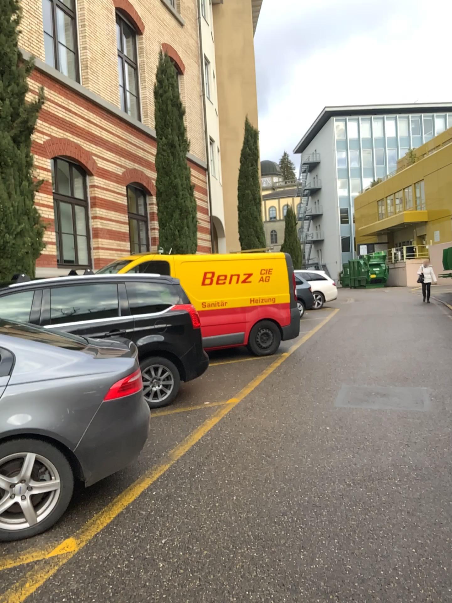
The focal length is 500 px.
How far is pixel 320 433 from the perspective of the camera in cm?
442

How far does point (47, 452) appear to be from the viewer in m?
3.18

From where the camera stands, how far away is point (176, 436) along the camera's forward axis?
461 centimetres

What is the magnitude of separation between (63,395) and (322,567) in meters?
1.81

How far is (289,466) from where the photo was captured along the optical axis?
3854 mm

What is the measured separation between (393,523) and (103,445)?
6.19 ft

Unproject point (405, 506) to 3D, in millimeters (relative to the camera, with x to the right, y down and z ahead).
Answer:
(1149, 1351, 3221)

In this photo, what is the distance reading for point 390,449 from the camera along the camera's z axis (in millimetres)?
4051

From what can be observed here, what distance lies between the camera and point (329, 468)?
3.78 meters

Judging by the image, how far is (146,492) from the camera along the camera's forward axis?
3523 millimetres

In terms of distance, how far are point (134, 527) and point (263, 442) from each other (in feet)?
5.03

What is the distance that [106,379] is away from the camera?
3400 mm

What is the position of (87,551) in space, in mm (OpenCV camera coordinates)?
(-778, 1446, 2846)

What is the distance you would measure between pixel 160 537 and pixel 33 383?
47.2 inches

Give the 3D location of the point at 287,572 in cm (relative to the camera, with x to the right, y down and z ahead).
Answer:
(32, 142, 258)

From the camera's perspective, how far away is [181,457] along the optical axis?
4125 millimetres
